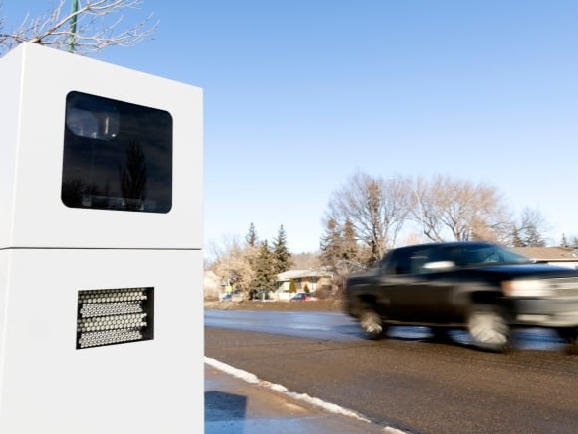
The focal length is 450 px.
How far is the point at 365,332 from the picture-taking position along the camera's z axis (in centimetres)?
992

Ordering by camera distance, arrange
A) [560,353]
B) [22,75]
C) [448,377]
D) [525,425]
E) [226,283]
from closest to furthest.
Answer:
[22,75] → [525,425] → [448,377] → [560,353] → [226,283]

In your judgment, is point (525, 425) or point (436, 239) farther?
point (436, 239)

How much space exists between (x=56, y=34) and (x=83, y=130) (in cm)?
462

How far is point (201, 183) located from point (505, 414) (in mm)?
3787

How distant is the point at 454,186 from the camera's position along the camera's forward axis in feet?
148

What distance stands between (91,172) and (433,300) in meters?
7.18

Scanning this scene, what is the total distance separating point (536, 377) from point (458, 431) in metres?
2.37

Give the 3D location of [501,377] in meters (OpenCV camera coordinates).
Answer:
(2.67, 2.02, 5.78)

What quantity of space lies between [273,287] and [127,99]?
58146 millimetres

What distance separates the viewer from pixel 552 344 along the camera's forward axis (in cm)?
791

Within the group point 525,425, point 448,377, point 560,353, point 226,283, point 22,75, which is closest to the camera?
point 22,75

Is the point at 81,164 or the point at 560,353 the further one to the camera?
the point at 560,353

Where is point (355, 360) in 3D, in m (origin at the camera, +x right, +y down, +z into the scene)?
(1.08, 2.35, 7.46)

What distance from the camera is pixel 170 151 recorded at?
2250 millimetres

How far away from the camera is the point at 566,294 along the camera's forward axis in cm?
675

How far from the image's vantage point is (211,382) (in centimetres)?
602

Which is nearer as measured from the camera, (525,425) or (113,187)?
(113,187)

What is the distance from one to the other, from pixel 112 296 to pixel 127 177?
1.80ft

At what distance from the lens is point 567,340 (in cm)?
761

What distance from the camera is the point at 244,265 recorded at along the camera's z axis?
177 ft

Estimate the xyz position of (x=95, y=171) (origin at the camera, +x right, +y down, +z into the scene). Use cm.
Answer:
(-87, -20, 200)

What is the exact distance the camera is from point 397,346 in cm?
873
